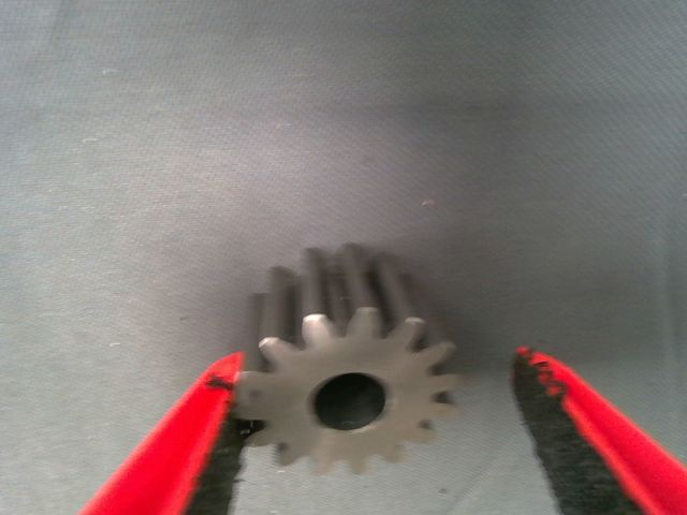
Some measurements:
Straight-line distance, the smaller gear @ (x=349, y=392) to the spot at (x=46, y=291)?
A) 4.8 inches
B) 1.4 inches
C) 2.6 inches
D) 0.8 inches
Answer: C
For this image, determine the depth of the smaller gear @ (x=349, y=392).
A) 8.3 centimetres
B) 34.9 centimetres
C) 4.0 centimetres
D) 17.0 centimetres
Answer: A
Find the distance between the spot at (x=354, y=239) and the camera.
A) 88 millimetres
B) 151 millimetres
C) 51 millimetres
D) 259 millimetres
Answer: A
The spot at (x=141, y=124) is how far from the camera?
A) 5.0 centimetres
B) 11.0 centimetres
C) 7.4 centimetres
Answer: C
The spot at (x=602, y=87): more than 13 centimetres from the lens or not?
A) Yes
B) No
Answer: B
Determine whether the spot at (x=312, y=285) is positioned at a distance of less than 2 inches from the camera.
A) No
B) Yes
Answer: A
